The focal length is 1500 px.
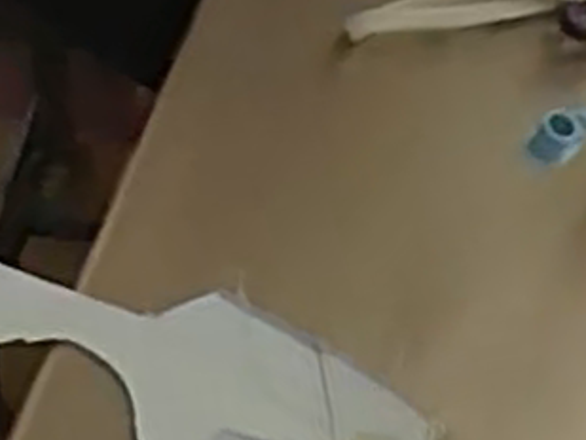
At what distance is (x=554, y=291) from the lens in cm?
58.0

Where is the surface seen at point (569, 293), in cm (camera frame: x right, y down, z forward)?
(10.7, 2.8, 58.1)

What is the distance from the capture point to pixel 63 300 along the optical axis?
1.871 feet

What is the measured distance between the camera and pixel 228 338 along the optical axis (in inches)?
22.10

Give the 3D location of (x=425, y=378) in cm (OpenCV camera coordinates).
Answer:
(5.1, 6.0, 56.8)

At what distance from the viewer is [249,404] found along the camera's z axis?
0.550m

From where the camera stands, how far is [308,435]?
0.541 m

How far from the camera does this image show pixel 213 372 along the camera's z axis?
557mm

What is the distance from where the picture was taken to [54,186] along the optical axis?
5.174 feet

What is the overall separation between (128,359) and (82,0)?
432 millimetres

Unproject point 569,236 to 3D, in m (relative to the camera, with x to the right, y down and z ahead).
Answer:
(0.110, 0.007, 0.594)

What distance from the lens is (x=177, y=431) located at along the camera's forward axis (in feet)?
1.801

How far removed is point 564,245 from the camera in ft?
1.945
